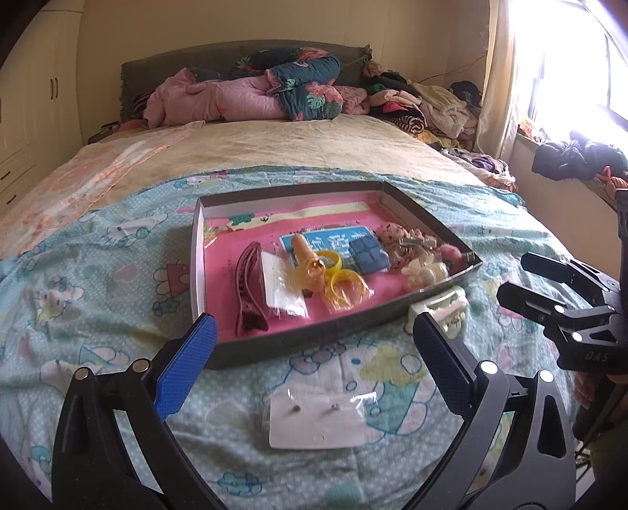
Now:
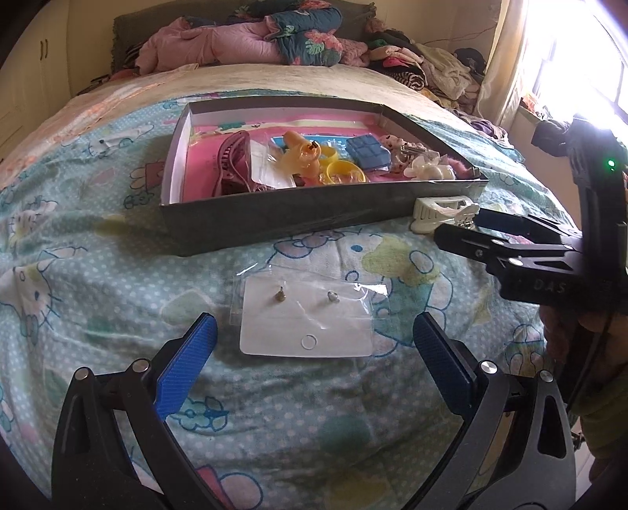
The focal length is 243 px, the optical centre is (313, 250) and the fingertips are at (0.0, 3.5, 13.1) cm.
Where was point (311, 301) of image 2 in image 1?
[320, 411]
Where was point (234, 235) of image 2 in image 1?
[257, 357]
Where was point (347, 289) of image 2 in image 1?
[346, 401]
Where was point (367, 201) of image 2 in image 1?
[366, 317]
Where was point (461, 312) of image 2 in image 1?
[441, 404]
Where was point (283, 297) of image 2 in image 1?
[299, 409]
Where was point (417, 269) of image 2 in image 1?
[406, 371]
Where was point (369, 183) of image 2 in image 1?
[367, 307]
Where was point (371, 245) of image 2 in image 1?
[367, 357]
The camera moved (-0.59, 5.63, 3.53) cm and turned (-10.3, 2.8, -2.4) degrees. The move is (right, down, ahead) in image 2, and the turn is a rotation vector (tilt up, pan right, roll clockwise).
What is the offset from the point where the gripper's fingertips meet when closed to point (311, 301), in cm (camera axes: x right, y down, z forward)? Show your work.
Same point in image 1: (320, 411)
Lens distortion: too large to triangulate
Estimated depth ~ 11.7 cm
Right of the camera = (x - centre x) * depth / focal length = (311 - 313) * 11.7 / 243 = -0.1 cm
Down from the camera = (y - centre y) * depth / focal length = (301 - 250) * 11.7 / 243 = 2.5 cm
From the fingertips = (right, down, depth) - fingertips = (-0.1, 2.5, 11.7) - (0.0, 3.5, 13.1) = (-0.1, -1.0, -1.4) cm
Between the fingers? maybe
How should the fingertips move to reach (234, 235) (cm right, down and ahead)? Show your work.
Same point in image 1: (257, 357)
Lens distortion: too large to triangulate
Estimated depth ~ 13.7 cm
Right of the camera ~ -4.7 cm
Down from the camera ~ -0.9 cm
From the fingertips = (right, down, depth) - fingertips = (-4.7, -0.9, 13.7) - (0.0, 3.5, 13.1) = (-4.7, -4.4, 0.6) cm
Between the fingers? no
